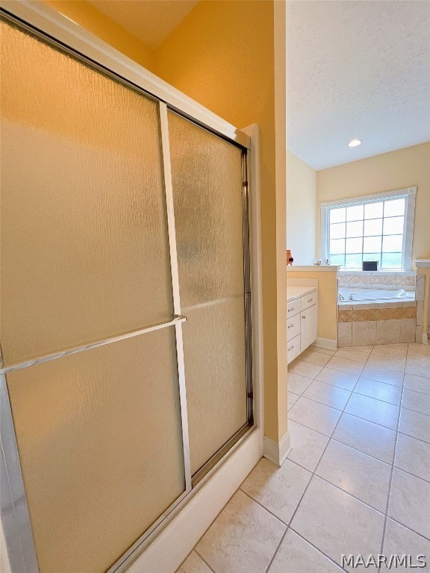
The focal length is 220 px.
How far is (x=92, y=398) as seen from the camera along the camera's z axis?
67 centimetres

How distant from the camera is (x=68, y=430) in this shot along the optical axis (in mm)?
623

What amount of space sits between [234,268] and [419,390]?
207 centimetres

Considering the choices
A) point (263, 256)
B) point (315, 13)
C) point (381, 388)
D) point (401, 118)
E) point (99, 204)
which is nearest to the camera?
point (99, 204)

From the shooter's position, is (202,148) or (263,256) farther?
(263,256)

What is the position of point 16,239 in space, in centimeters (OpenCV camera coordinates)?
(-47, -11, 53)

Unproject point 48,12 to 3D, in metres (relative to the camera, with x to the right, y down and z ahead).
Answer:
(-0.40, -0.66, 0.54)

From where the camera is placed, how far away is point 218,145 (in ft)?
3.50

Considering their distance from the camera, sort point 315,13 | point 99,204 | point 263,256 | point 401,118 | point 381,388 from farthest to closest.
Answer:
point 401,118, point 381,388, point 315,13, point 263,256, point 99,204

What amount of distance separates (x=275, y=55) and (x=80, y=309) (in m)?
1.42

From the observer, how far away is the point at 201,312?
1.03 meters

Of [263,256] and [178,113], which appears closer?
[178,113]

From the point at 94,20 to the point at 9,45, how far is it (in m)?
1.27

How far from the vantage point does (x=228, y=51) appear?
3.97 feet

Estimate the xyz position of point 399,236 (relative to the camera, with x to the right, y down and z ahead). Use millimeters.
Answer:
(3133, -845, 3779)

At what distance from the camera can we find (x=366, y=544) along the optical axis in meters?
0.92

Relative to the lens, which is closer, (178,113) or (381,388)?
(178,113)

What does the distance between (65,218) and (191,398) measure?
33.2 inches

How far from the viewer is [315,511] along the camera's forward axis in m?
1.05

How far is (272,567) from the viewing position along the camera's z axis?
0.87 meters

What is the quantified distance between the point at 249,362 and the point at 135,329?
0.78m

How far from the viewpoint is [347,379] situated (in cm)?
215

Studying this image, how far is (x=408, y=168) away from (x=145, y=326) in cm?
471
